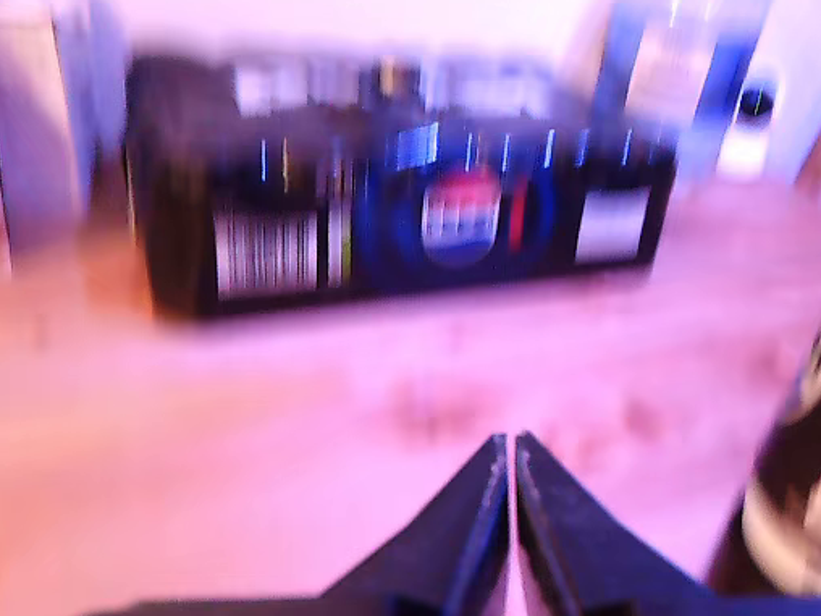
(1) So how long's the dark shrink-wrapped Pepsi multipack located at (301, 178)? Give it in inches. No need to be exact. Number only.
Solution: 15
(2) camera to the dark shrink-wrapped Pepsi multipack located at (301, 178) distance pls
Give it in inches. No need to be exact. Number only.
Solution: 17
